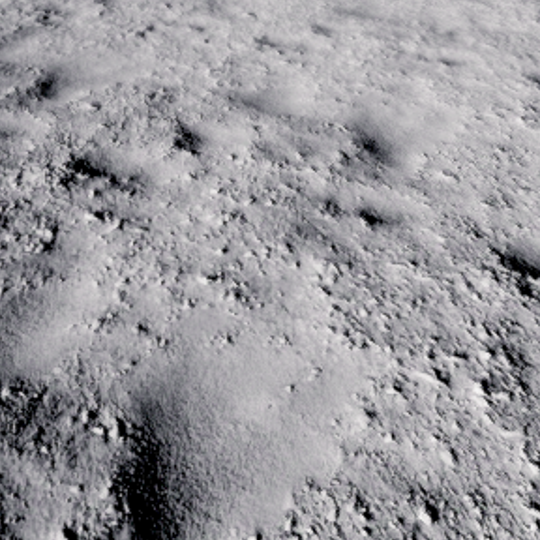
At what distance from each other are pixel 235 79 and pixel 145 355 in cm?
477

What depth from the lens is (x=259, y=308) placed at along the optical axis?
4.35m

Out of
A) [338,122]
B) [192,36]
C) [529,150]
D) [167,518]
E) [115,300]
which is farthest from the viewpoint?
[192,36]

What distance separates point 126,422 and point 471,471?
1919mm

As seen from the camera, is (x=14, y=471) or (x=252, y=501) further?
(x=14, y=471)

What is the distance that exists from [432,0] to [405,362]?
356 inches

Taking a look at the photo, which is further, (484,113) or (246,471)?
(484,113)

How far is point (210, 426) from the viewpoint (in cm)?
363

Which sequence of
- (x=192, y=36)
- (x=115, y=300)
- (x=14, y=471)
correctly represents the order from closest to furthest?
1. (x=14, y=471)
2. (x=115, y=300)
3. (x=192, y=36)

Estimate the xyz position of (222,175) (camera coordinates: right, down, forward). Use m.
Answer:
(-0.44, -0.93, 5.81)

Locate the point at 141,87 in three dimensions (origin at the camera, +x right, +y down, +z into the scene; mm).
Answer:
(-1573, -2309, 7532)

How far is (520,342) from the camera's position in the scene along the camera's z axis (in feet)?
13.1

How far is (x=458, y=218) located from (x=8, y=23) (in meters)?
8.04

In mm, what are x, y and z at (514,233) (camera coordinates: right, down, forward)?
(2113, -315, 4938)

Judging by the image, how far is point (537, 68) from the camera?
781 cm

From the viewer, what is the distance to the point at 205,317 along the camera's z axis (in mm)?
4307

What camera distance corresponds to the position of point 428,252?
479 cm

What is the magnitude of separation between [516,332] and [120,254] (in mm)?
3003

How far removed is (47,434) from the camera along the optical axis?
12.0 feet

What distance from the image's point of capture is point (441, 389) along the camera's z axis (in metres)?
3.73

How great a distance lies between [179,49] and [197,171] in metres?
3.65

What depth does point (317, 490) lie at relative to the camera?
329cm

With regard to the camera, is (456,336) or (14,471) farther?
(456,336)
